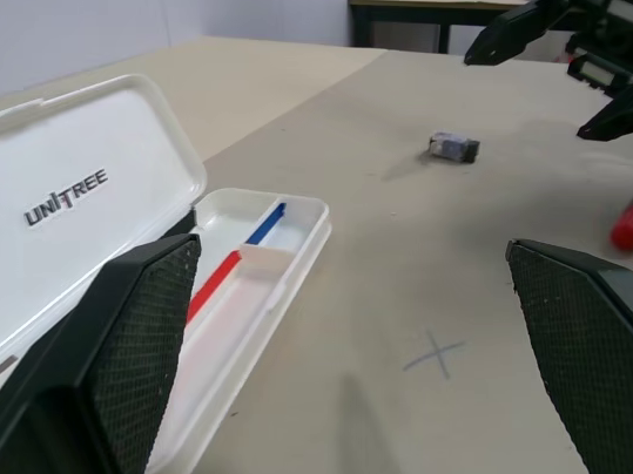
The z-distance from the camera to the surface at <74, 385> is 6 centimeters.
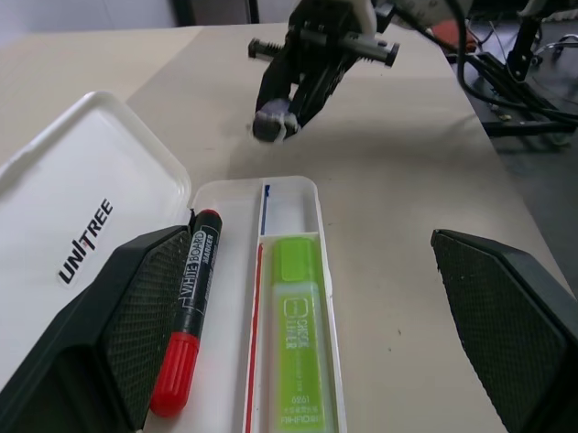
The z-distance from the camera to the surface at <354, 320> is 19 centimeters.
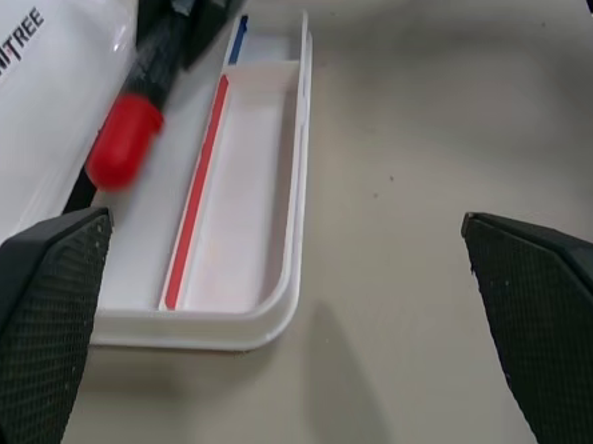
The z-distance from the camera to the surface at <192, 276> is 18 centimeters.
